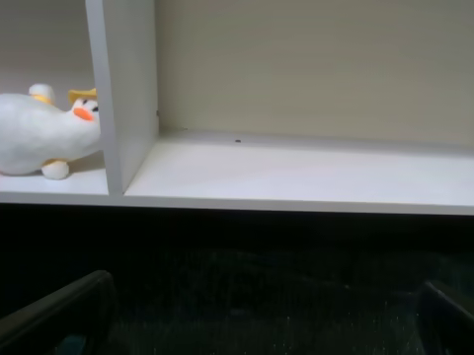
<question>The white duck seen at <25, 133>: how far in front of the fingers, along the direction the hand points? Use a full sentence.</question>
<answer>In the gripper's forward direction, the gap from the tips to the white duck seen at <25, 133> measures 194 mm.</answer>
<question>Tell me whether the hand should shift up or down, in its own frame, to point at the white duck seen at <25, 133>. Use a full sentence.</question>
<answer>In the end effector's frame, pointing straight at the white duck seen at <25, 133> requires the gripper to move down.</answer>
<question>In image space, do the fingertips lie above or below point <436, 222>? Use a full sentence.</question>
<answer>In the image, the fingertips are below point <436, 222>.</answer>
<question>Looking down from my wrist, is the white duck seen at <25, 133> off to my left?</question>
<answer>Yes</answer>
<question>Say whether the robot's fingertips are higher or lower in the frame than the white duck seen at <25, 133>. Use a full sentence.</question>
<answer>In the frame, the robot's fingertips appear lower than the white duck seen at <25, 133>.</answer>
